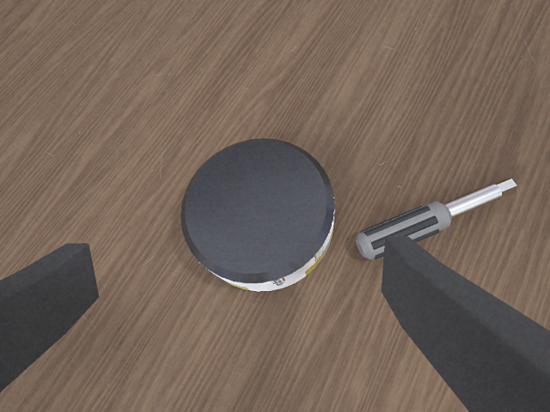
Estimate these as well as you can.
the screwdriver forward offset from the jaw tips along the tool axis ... 2.8 inches
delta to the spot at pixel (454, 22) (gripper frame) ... Right by 5.7 inches, up by 4.4 inches, forward by 7.0 inches
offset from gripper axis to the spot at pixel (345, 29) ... Right by 2.7 inches, up by 4.3 inches
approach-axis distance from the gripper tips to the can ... 2.6 inches
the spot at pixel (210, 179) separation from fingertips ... 3.4 inches
